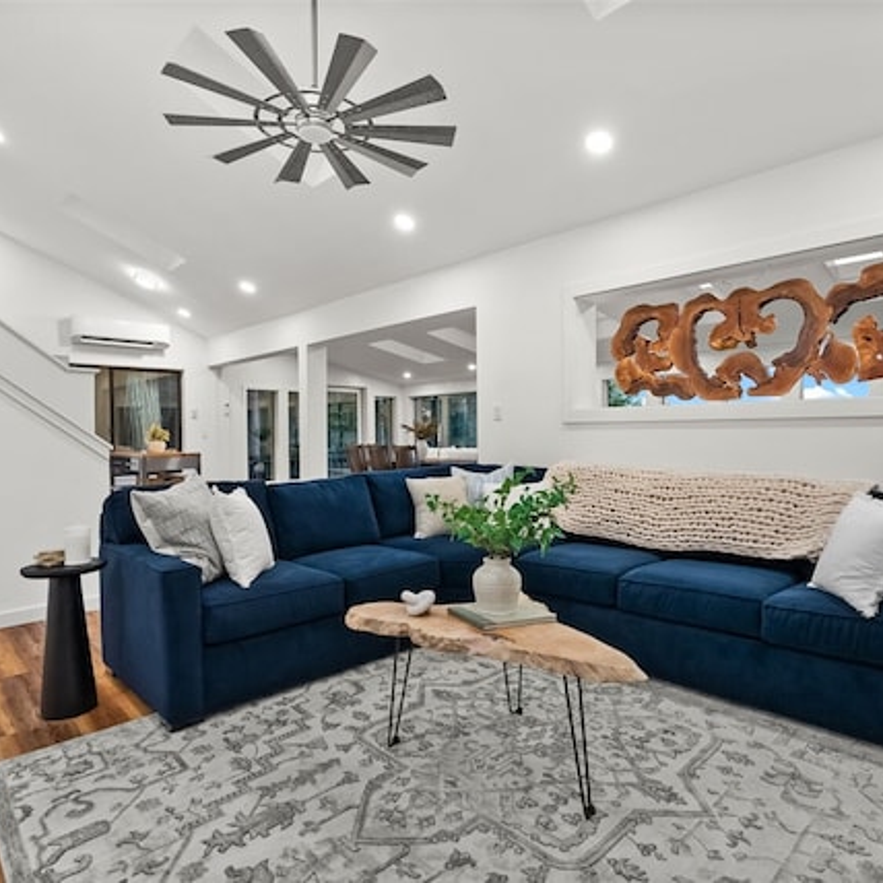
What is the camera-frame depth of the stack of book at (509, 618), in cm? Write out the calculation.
Edge pixels: (447, 608), (555, 620)
Actual size parallel to the image plane ≈ 38.0 cm
Size in the image = √((555 - 447)² + (620 - 608)²) = 109 px
Focal length ≈ 610 px
Depth = focal length · actual size / size in the image = 610 · 38.0 / 109 = 212.7 cm
